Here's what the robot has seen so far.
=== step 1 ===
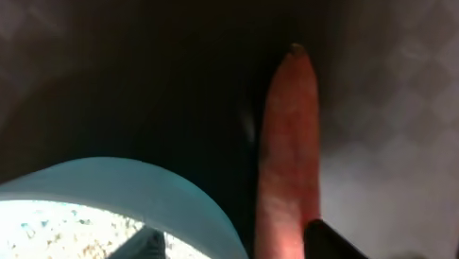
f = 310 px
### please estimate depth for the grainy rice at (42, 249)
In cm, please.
11.6

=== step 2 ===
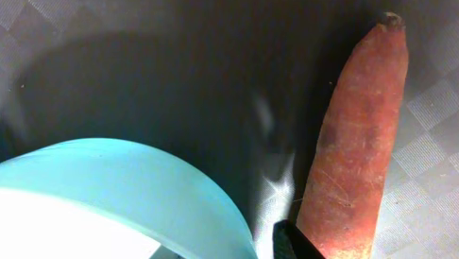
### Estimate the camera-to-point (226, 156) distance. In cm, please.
11.2

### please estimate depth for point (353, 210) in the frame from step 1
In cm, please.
12.3

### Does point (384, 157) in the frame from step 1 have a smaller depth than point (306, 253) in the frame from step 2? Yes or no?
No.

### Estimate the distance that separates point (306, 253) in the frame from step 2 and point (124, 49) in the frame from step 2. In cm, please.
8.1

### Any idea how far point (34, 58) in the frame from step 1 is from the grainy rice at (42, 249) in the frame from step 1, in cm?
7.1

